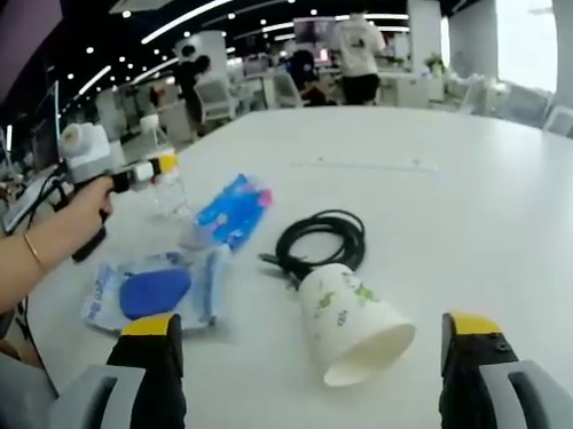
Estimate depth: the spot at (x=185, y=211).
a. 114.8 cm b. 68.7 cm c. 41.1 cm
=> c
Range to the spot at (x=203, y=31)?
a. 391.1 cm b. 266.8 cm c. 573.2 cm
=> a
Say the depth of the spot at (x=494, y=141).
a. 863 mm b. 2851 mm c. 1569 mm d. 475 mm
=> d
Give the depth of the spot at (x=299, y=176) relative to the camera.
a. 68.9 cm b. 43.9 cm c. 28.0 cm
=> b
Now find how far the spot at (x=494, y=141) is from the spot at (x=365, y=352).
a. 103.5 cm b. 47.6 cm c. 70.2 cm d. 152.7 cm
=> c
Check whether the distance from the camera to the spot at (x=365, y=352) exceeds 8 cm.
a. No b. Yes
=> b
